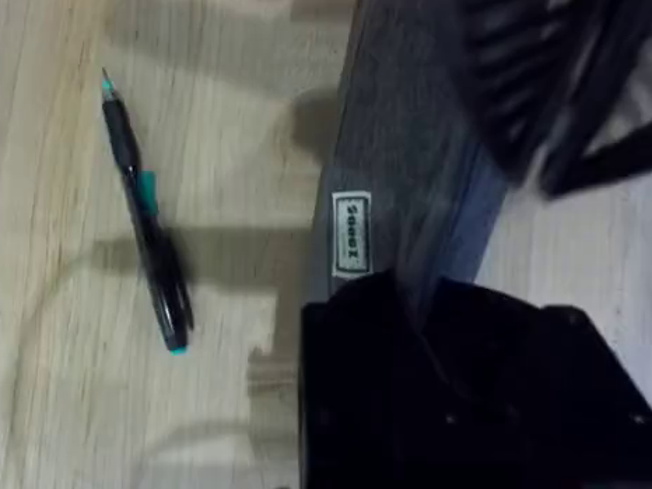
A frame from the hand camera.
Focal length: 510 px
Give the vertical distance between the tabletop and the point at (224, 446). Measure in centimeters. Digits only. 0.0
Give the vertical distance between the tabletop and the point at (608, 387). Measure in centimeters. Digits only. 15.4
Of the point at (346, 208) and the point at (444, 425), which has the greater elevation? point at (444, 425)
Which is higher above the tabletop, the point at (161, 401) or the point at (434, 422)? point at (434, 422)
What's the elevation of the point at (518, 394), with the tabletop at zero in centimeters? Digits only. 15.4
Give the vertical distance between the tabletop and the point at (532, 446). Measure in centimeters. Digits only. 16.8
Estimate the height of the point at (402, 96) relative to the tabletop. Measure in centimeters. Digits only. 11.8
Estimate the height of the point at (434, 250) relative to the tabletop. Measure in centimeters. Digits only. 11.9
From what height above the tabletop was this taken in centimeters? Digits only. 25.8
